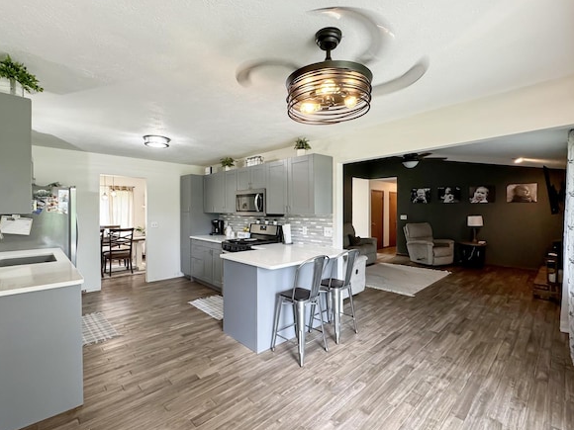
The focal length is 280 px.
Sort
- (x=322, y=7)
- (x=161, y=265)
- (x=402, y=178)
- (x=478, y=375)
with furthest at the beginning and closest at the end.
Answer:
(x=402, y=178) → (x=161, y=265) → (x=478, y=375) → (x=322, y=7)

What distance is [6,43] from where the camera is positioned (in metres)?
1.66

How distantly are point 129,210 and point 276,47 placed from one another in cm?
822

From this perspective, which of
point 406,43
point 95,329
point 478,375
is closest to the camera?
point 406,43

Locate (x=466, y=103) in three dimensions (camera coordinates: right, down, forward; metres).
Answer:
(1.70, -1.06, 2.70)

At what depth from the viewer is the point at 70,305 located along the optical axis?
6.55 ft

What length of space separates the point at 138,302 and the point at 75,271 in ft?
7.41

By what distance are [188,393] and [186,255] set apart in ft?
12.7

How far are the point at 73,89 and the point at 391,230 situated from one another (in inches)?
398

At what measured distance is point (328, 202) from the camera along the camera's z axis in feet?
12.8

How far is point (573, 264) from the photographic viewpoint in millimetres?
2995

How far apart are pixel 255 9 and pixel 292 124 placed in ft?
6.42

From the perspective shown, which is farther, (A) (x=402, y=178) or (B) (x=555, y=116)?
(A) (x=402, y=178)

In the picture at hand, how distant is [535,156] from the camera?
211 inches

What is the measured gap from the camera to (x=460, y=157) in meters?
6.63

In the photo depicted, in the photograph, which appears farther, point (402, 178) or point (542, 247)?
point (402, 178)

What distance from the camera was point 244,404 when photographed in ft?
6.78

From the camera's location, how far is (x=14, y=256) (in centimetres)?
314

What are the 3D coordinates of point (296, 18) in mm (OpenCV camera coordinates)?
(49, -1052, 1497)

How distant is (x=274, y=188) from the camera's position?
4283 millimetres

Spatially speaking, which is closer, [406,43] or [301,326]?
[406,43]

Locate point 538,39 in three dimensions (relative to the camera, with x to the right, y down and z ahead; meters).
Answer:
(1.53, -1.07, 1.73)

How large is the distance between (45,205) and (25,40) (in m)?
2.94
